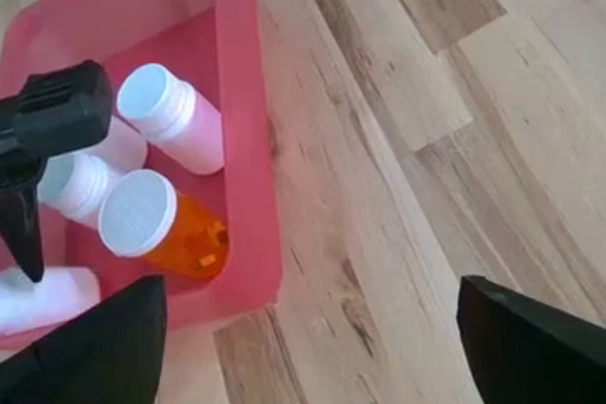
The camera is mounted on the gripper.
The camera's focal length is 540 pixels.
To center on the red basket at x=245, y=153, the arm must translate left.
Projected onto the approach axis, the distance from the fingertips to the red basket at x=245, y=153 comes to 18cm.
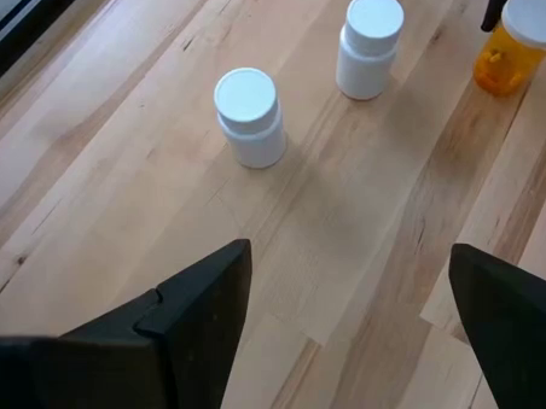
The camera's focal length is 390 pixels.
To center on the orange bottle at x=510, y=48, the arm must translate right.
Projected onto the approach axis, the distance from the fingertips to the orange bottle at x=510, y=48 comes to 18cm.
